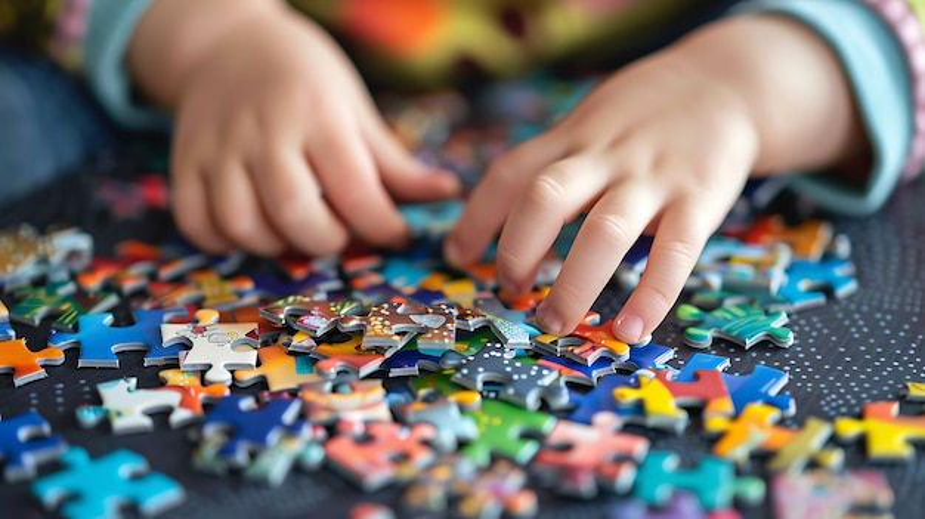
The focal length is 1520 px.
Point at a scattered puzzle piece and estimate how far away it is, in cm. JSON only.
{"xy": [693, 481], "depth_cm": 31.8}
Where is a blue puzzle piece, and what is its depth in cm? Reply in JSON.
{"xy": [120, 339], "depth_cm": 37.4}
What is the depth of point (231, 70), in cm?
46.2
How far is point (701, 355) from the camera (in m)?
0.365
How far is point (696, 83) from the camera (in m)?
0.427
